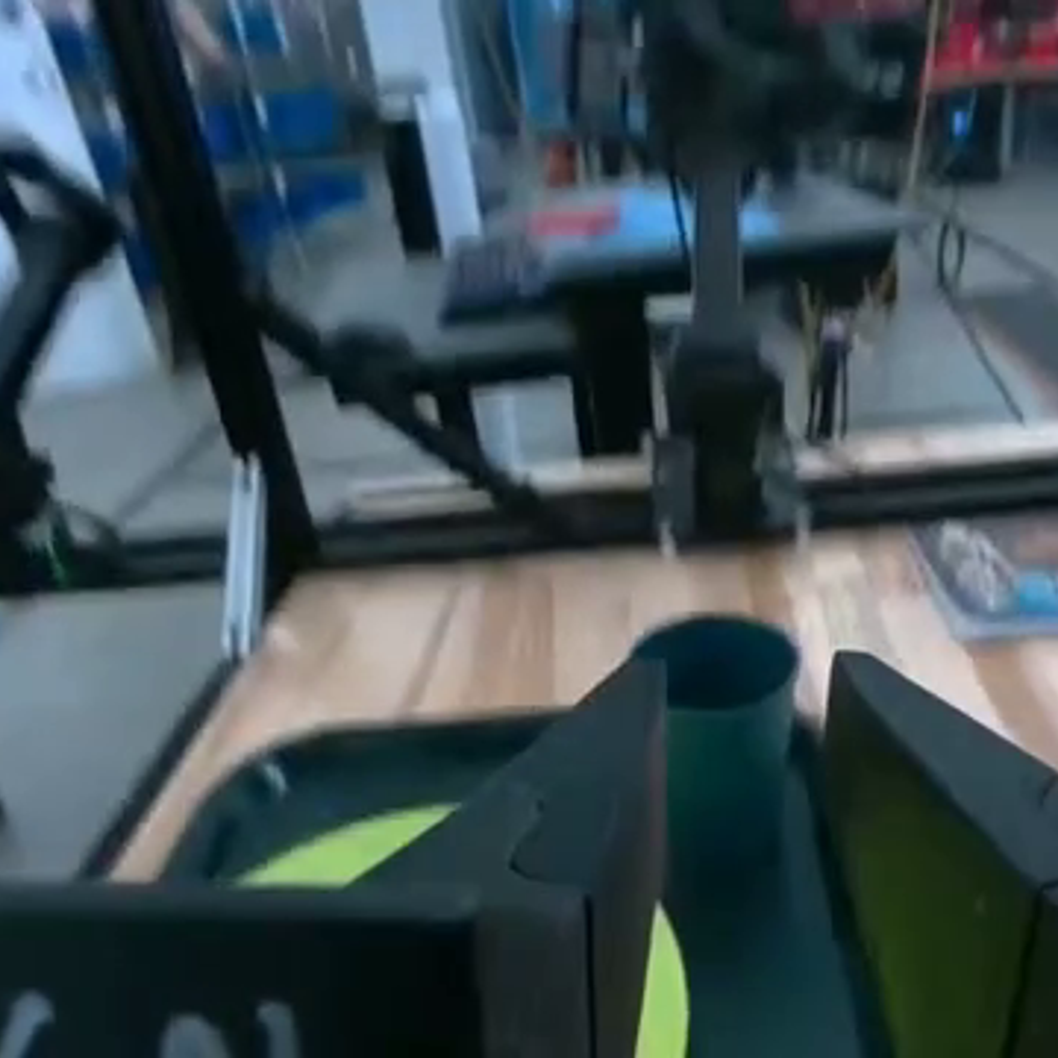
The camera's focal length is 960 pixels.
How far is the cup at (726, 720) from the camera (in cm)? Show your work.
Physical size ≈ 13.1 cm
Edge pixels: (708, 614), (752, 866)
Size in the image = √((752 - 708)² + (866 - 614)²) = 256 px
Distance from the camera = focal length · physical size / size in the image = 960 · 13.1 / 256 = 49.1 cm
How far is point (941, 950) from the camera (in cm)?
7.2
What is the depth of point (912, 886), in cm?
7.7
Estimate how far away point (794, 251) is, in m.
1.13
